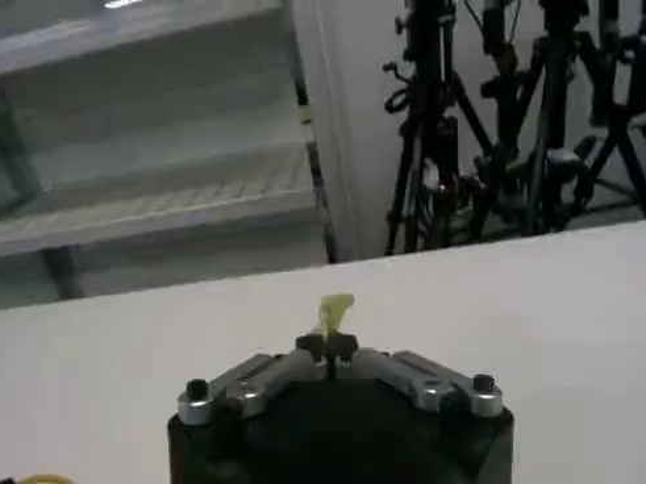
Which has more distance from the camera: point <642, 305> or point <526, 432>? point <642, 305>
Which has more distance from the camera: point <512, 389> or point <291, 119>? point <291, 119>
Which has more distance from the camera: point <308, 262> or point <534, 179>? point <308, 262>
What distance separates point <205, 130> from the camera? roughly 47.6 in
